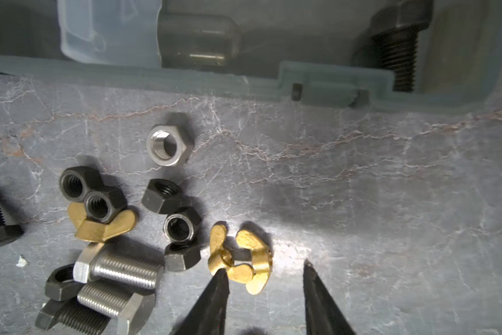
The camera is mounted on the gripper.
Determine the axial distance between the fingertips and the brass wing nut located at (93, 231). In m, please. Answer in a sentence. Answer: Along where the gripper points, the separation between its tips and the brass wing nut located at (93, 231) is 0.036 meters.
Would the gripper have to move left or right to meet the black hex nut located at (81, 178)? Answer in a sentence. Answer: To line up with the black hex nut located at (81, 178), the gripper must shift left.
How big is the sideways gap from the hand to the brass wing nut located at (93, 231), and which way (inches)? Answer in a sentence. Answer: The horizontal offset in the image from the tool tip to the brass wing nut located at (93, 231) is 4.5 inches left.
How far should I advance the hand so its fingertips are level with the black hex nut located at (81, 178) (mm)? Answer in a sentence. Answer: The fingertips would come level with the black hex nut located at (81, 178) after a forward move of 50 millimeters.
